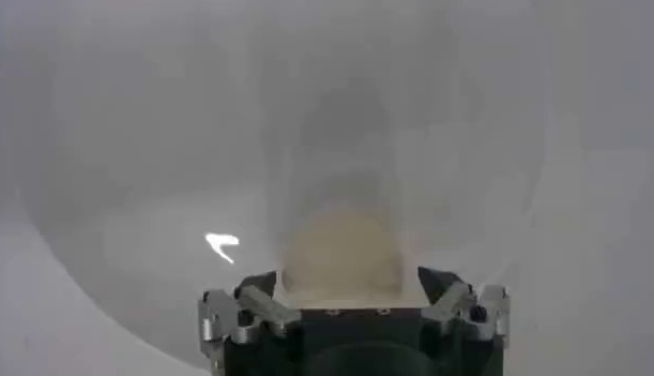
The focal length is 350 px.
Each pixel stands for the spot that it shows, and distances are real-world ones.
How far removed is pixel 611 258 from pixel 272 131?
280 mm

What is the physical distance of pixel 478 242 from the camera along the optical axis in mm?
246

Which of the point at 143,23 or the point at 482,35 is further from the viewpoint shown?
the point at 482,35

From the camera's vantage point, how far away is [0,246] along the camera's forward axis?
0.687 ft

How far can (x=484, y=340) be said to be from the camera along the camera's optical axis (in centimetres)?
12.2

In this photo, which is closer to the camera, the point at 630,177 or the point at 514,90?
the point at 514,90

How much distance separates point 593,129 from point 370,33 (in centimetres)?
17.9

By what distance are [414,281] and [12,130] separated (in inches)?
10.07

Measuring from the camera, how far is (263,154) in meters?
0.219

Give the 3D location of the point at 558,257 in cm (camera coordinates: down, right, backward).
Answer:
(5.3, 17.8, -26.2)

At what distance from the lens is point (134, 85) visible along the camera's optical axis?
0.662 ft

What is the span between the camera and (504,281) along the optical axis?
258 millimetres

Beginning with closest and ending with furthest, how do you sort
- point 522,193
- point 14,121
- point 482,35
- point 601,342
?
point 14,121
point 482,35
point 522,193
point 601,342

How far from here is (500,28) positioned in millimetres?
216

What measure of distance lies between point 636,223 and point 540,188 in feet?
0.316

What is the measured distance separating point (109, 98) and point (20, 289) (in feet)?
0.430

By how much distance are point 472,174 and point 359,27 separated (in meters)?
0.122

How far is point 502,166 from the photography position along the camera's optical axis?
0.238 meters

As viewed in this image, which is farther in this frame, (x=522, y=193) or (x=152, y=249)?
(x=522, y=193)

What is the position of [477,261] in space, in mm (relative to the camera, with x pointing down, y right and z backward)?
(53, 109, -248)

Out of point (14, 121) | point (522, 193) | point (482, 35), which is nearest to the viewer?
point (14, 121)

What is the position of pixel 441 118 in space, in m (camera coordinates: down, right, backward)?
(-0.046, 0.076, -0.229)

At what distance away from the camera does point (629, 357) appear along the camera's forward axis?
0.287 metres
